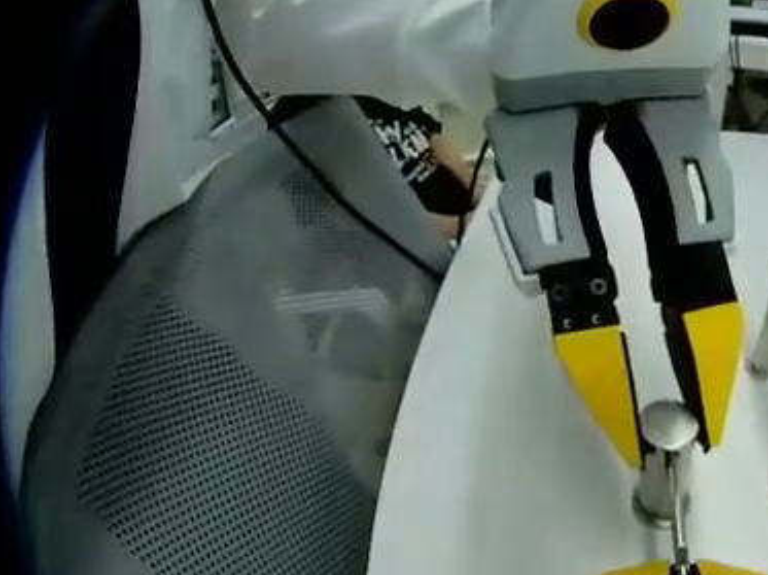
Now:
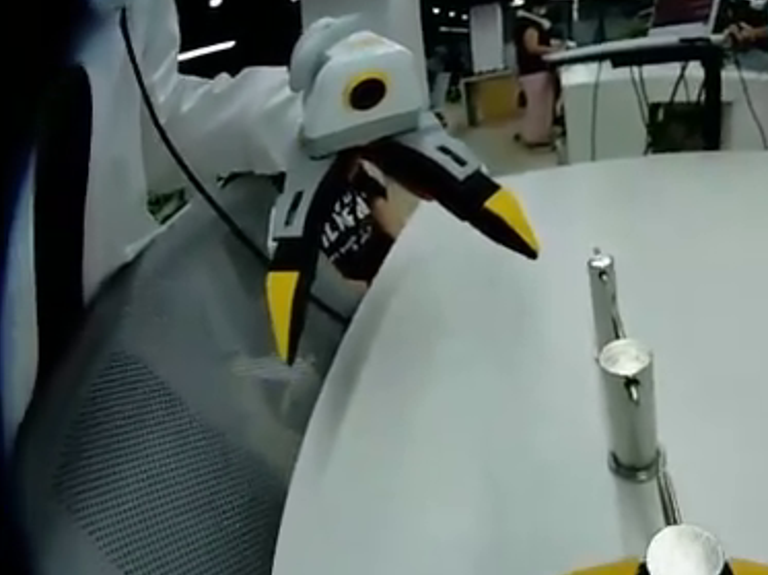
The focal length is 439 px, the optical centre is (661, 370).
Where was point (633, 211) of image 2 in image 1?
[753, 197]
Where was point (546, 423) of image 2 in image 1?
hidden
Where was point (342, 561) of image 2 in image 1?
out of view
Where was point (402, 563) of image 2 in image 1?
out of view
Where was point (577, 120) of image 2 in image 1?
hidden
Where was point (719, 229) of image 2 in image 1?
out of view
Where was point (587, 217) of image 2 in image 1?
hidden
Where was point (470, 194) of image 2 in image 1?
moved
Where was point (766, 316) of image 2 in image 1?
out of view
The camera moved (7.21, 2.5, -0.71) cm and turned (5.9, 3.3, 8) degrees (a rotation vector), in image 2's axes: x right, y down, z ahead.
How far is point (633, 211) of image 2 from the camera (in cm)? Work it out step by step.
In image 1: (753, 197)
Lens distortion: too large to triangulate
Depth by eye ≈ 41.3 cm
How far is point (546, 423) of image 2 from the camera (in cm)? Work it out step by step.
In image 1: hidden, so can't triangulate
Depth by eye ≈ 21.6 cm
